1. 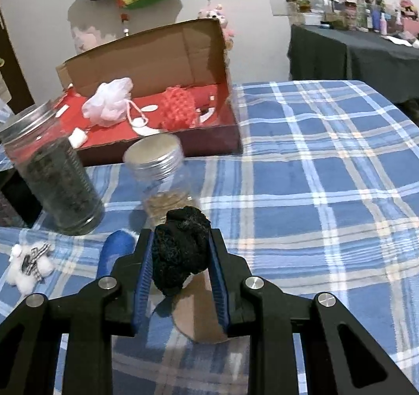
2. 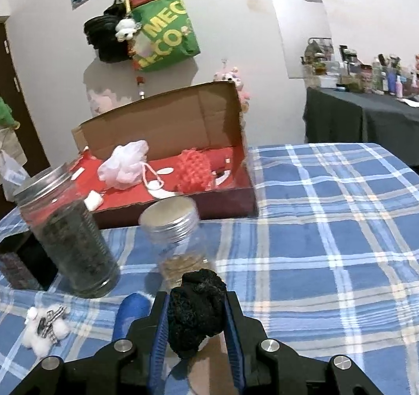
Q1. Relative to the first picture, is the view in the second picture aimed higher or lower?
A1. higher

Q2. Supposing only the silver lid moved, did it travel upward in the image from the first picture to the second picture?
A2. no

